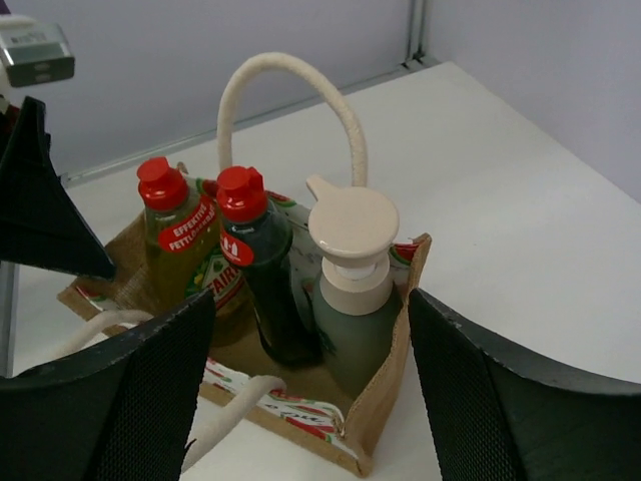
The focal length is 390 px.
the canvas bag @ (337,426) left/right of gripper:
Right.
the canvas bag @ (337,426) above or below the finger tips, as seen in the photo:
Below.
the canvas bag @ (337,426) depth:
20.1 cm.
